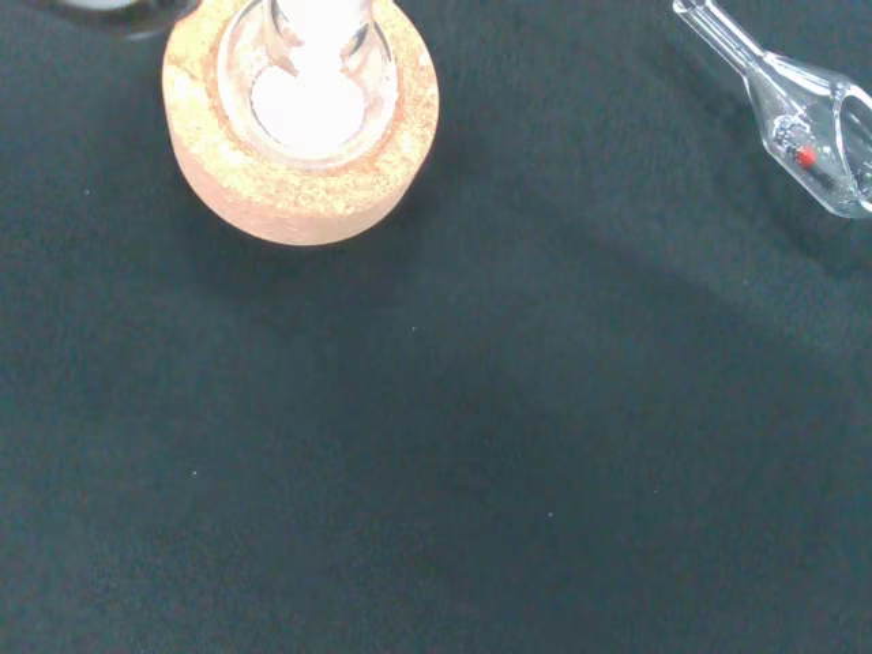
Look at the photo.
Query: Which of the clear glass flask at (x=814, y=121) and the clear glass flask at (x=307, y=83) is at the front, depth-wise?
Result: clear glass flask at (x=307, y=83)
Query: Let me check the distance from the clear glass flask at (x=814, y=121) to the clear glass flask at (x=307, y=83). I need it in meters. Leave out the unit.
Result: 0.186
